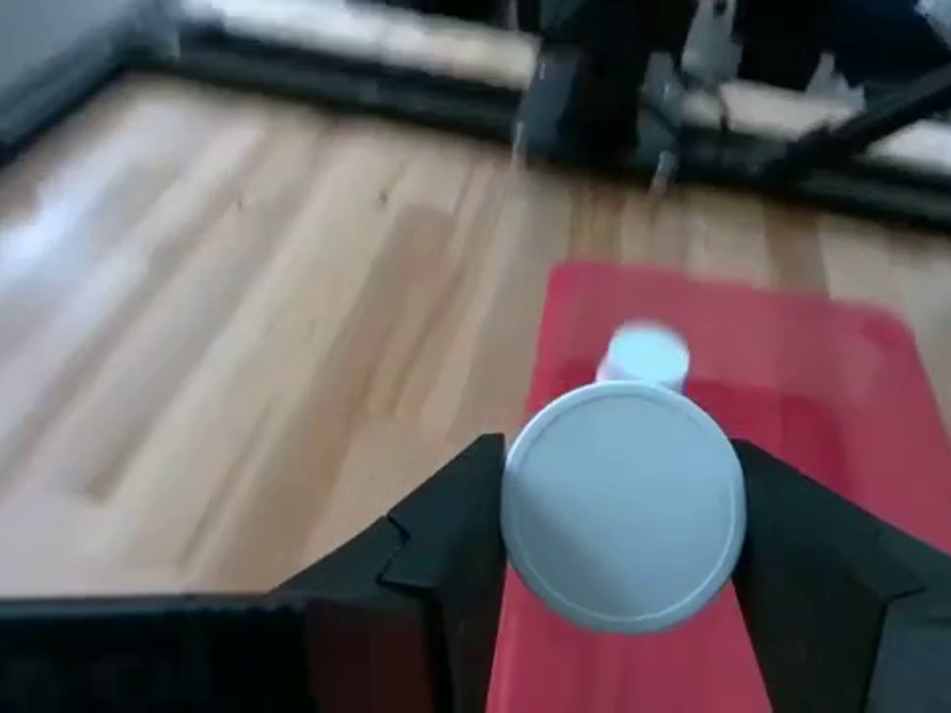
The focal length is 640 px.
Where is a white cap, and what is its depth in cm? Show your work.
Location: (625, 492)
Edge pixels: (623, 383), (623, 632)
Span in pixels = 632 - 383 = 249 px
Physical span ≈ 3.5 cm
Distance = focal length × physical span / span in pixels = 640 × 3.5 / 249 = 9.0 cm
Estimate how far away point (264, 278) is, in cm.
37.7
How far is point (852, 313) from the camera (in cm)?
32.5
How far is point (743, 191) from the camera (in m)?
0.492
